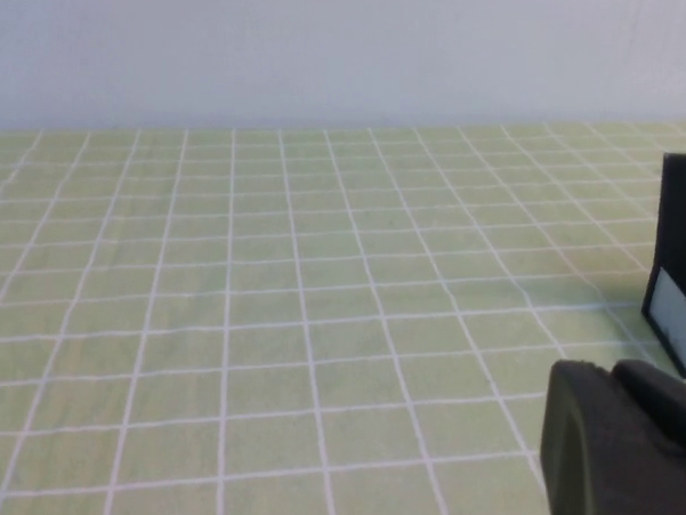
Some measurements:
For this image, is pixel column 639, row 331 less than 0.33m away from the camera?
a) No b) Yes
a) No
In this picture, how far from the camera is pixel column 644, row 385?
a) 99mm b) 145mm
a) 99mm
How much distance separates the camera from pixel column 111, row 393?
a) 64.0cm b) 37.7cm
b) 37.7cm
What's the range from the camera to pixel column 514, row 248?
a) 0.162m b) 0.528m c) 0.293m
b) 0.528m
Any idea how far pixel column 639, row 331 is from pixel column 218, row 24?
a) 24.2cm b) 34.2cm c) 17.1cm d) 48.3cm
d) 48.3cm
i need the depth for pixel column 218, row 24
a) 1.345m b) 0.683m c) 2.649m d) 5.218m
b) 0.683m
